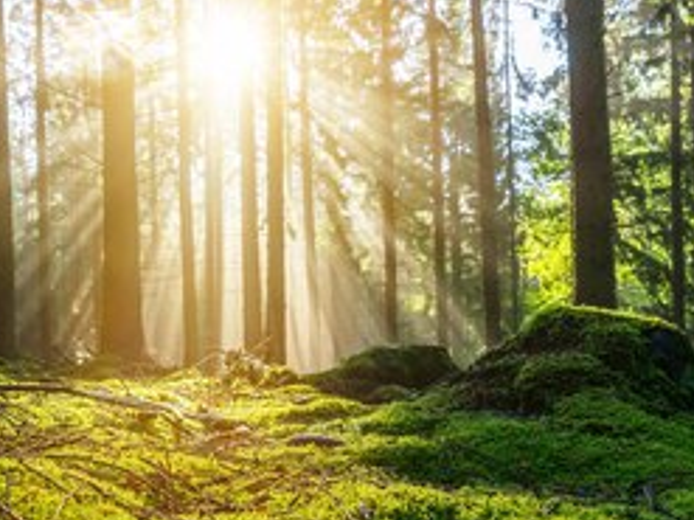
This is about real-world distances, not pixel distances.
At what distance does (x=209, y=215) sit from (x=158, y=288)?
28.1 meters

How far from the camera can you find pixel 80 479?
2.83 metres

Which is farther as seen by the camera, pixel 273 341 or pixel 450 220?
pixel 450 220

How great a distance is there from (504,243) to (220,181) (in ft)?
38.0

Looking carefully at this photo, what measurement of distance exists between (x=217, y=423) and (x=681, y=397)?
3.01 m

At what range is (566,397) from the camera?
17.2 feet

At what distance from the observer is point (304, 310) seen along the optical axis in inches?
1718

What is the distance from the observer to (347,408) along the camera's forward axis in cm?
593

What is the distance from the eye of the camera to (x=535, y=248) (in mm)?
30248

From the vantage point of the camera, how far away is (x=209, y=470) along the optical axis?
3.55m

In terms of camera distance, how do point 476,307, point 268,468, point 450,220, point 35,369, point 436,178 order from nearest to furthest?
point 268,468 < point 35,369 < point 436,178 < point 450,220 < point 476,307

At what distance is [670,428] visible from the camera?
4.77m

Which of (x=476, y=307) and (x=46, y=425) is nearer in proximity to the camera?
(x=46, y=425)

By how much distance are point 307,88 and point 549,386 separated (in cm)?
1610

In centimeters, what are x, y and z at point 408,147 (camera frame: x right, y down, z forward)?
(179, -355, 2495)

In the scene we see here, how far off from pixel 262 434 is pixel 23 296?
29496mm

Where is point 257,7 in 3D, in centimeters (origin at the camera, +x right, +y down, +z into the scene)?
(-193, -534, 1605)

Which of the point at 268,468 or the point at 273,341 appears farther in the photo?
the point at 273,341

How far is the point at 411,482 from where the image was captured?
3.78 meters

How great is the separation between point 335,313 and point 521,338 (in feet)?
118

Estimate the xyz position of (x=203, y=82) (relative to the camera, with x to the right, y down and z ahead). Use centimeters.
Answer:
(-442, -543, 2316)

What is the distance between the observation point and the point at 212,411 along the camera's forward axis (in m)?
5.72

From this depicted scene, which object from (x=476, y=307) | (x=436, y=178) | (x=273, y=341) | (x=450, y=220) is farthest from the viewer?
(x=476, y=307)
